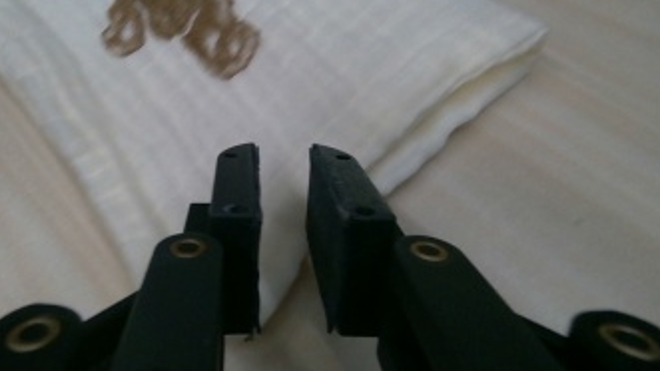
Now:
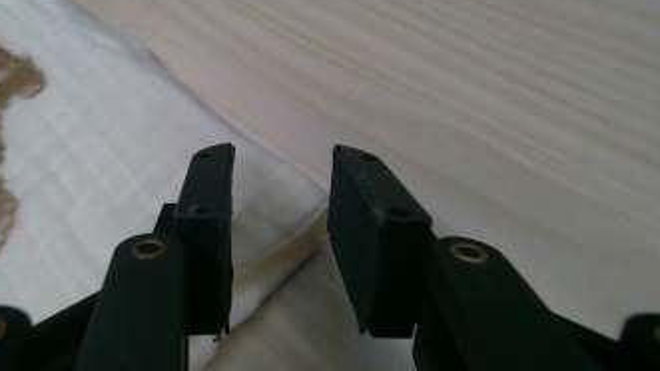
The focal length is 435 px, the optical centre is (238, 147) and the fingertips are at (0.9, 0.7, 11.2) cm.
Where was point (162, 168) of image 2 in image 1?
[389, 2]
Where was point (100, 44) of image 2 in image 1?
out of view
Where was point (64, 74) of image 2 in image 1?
out of view
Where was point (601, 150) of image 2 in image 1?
out of view
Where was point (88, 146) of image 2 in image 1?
out of view
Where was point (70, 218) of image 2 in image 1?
[308, 41]
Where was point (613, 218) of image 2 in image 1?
out of view
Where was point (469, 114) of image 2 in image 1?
out of view
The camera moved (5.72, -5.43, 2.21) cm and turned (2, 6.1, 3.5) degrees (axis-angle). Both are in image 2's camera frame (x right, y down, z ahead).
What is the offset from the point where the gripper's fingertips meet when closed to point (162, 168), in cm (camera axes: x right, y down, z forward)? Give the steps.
Same point in image 1: (389, 2)
Lens distortion: small
With the camera's turn undone = (389, 2) rotated by (-2, -6.1, -3.5) degrees = (329, 15)
Disparity in x = 329 - 162 = 167 px
Pixels from centre = 329 - 238 = 91 px
Depth = (focal length * move right - pixels from centre * move ahead) / disparity = (435 * 5.72 - 91 * 2.21) / 167 = (2488.2 - 201.11) / 167 = 2287.09 / 167 = 13.7 cm
Right of the camera = (x - centre x) * depth / focal length = (162 - 238) * 13.7 / 435 = -2.4 cm
Down from the camera = (y - centre y) * depth / focal length = (168 - 147) * 13.7 / 435 = 0.7 cm
Offset = (right, down, depth) - fingertips = (-2.4, 0.7, 13.7) - (0.9, 0.7, 11.2) = (-3.3, 0.0, 2.5) cm
If I closed now, would that point be between the fingertips? no
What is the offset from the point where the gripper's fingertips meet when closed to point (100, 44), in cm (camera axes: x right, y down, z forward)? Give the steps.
Same point in image 1: out of view, so can't triangulate
Depth by eye ≈ 16.5 cm
Right of the camera = (x - centre x) * depth / focal length = (100 - 238) * 16.5 / 435 = -5.2 cm
Down from the camera = (y - centre y) * depth / focal length = (44 - 147) * 16.5 / 435 = -3.9 cm
Offset = (right, down, depth) - fingertips = (-5.2, -3.9, 16.5) - (0.9, 0.7, 11.2) = (-6.1, -4.6, 5.3) cm
If I closed now, would that point be between the fingertips? no
